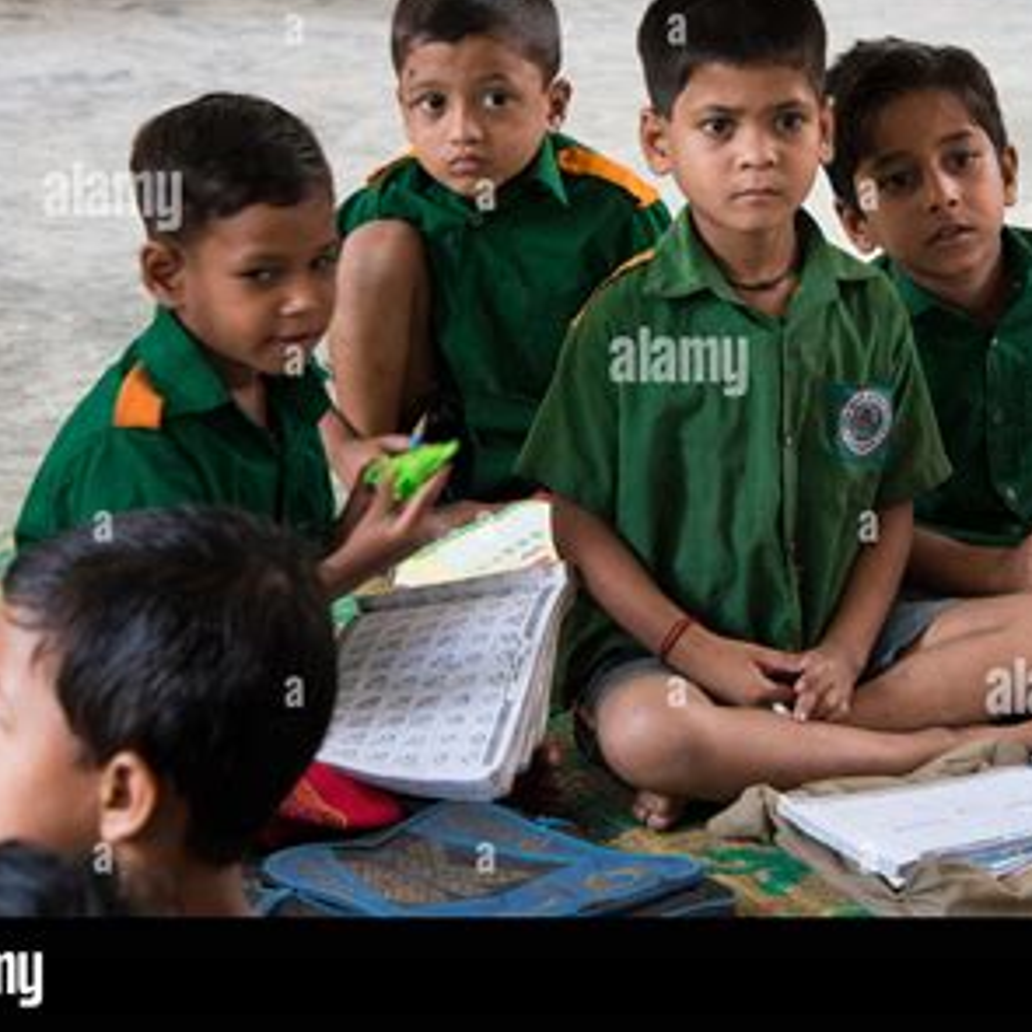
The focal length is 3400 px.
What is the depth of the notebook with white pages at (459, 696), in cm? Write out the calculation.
Endpoints: (338, 681), (554, 681)
Actual size ~ 18.0 cm
Apparent size = 554 - 338 = 216 px
Depth = focal length * actual size / apparent size = 3400 * 18.0 / 216 = 283.3 cm
